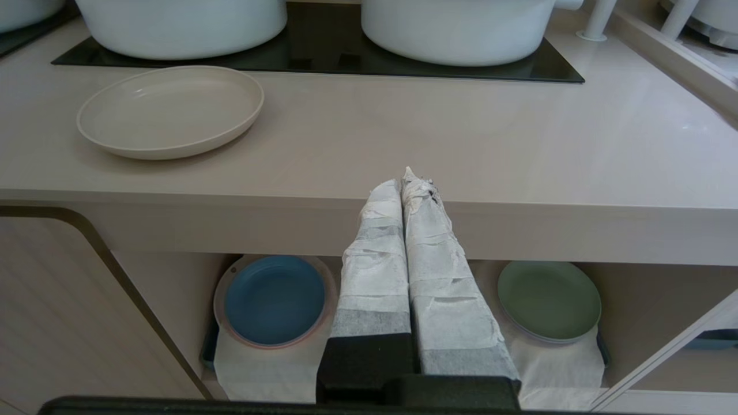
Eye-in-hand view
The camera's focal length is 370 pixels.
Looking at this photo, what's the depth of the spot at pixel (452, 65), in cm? Roughly 55.3 centimeters
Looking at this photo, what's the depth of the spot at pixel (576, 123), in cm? Roughly 45.4 centimeters
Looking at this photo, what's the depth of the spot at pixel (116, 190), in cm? Roughly 34.3 centimeters
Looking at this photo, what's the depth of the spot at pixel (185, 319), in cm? Roughly 61.3 centimeters
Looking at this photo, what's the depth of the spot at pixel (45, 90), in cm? Roughly 47.0 centimeters
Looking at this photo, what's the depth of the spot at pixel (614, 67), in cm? Roughly 57.6 centimeters
